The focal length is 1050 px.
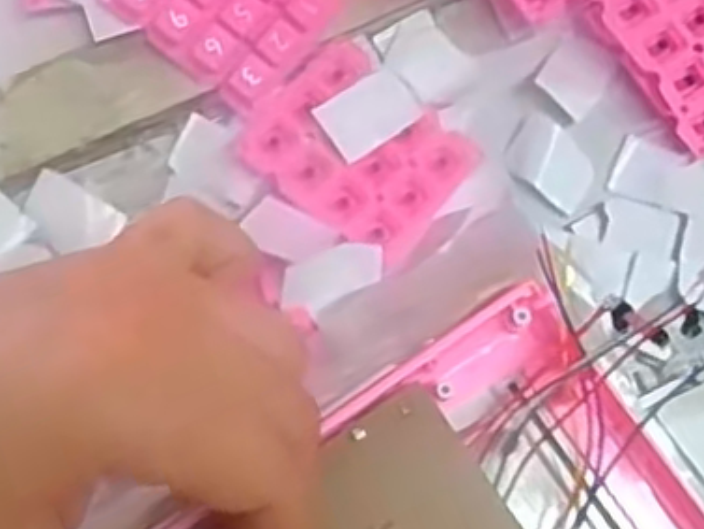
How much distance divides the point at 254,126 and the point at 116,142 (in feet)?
0.143

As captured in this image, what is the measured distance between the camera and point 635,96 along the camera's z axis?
1.119 feet

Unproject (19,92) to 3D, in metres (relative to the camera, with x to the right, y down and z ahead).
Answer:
(-0.103, -0.053, 0.320)

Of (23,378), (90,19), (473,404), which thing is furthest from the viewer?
(90,19)

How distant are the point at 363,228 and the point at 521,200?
50mm

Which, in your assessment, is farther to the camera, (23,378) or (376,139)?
(376,139)

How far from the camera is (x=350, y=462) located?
0.272 metres

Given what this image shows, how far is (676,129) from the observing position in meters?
0.331

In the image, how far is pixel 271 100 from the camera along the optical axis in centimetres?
32.1

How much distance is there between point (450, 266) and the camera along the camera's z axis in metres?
0.300

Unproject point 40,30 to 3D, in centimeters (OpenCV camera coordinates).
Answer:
(-9.8, -7.3, 32.4)

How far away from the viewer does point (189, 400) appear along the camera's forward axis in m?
0.208

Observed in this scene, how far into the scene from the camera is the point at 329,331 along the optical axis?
294 mm

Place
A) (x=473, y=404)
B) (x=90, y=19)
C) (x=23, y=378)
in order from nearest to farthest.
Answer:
(x=23, y=378) < (x=473, y=404) < (x=90, y=19)

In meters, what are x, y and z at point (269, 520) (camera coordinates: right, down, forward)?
(-0.017, 0.053, 0.219)

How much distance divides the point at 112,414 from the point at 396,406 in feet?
0.313

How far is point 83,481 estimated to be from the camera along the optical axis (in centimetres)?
20.1

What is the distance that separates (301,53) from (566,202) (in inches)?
3.71

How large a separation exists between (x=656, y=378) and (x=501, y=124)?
9.1cm

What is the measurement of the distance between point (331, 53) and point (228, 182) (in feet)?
0.168

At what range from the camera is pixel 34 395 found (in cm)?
19.8

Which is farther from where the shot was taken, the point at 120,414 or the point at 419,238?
the point at 419,238
